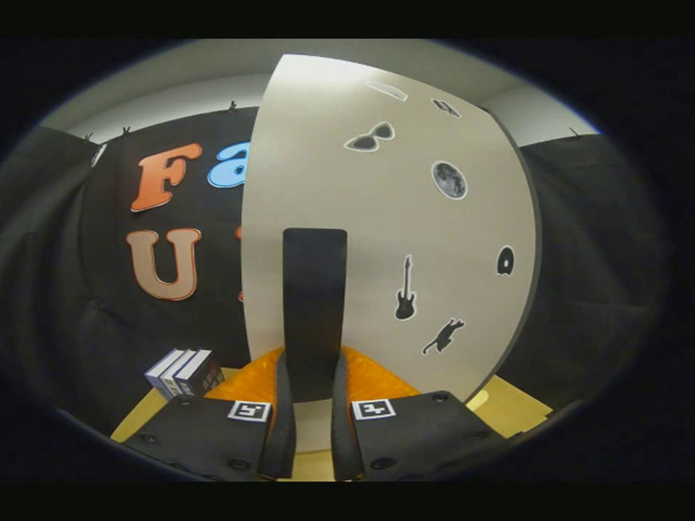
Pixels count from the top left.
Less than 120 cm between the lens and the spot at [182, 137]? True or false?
True.
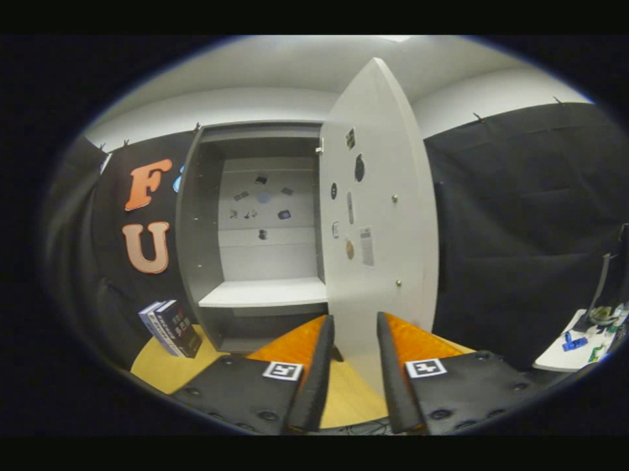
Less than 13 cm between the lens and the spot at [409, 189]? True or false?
False.
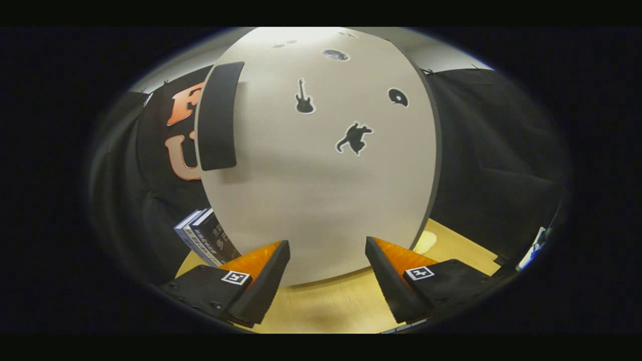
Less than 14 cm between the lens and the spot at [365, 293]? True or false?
False.
